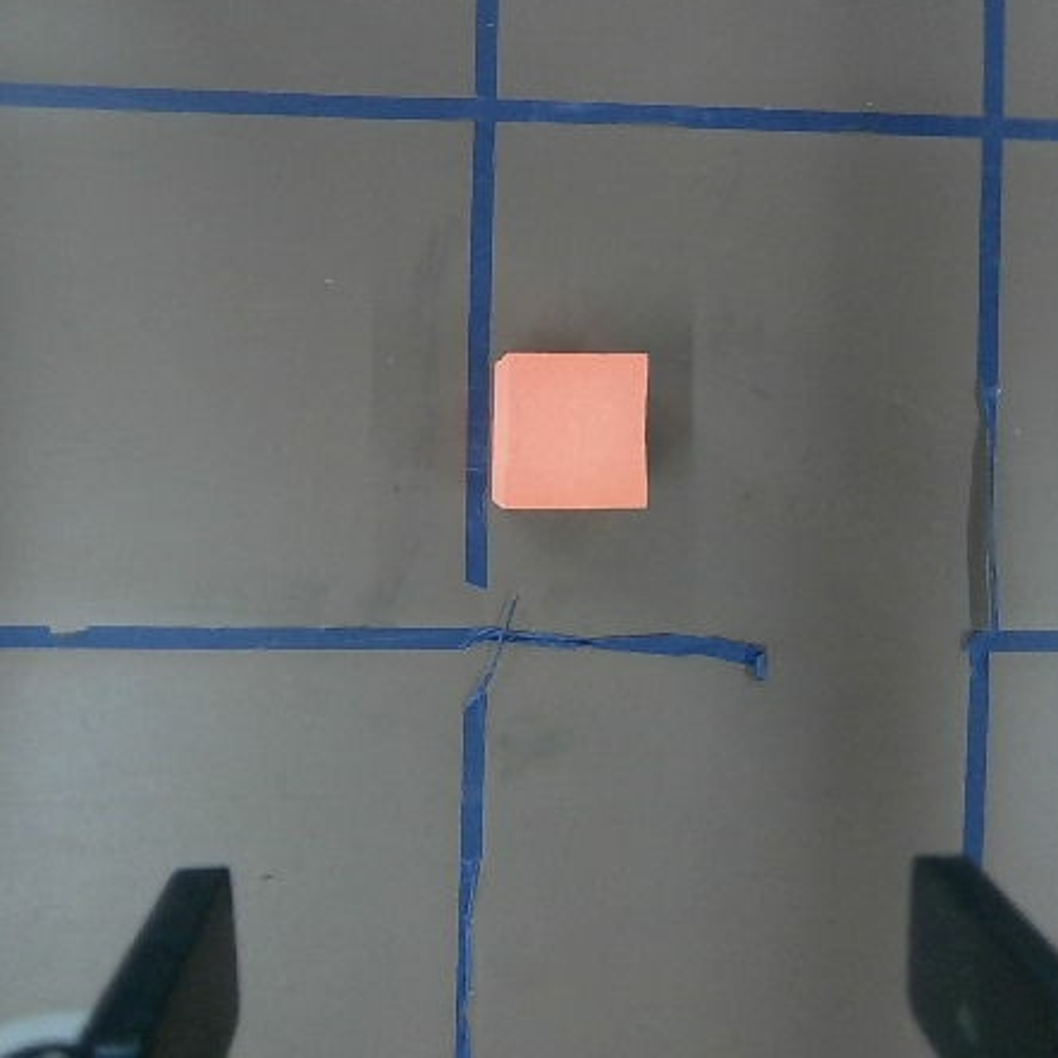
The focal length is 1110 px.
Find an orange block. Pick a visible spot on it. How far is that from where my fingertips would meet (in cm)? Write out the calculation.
Where the fingertips would meet: at (565, 888), depth ≈ 16.0 cm
Orange block: at (569, 411), depth ≈ 44.8 cm
Ahead = object depth - fingertip depth = 44.8 - 16.0 = 28.8 cm
Right of the fingertips ≈ 2.4 cm
Down from the fingertips ≈ -8.9 cm
Distance = √(ahead² + right² + down²) = √(28.8² + 2.4² + (-8.9)²) = 30.2 cm
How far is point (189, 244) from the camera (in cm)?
49.1
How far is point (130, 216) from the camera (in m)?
0.489
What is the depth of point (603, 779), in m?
0.511
